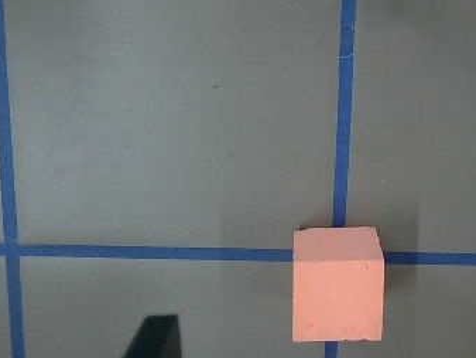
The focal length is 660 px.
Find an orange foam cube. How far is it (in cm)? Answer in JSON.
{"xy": [339, 262], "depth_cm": 43.6}
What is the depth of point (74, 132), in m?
0.473
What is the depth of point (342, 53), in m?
0.468
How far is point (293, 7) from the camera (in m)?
0.461
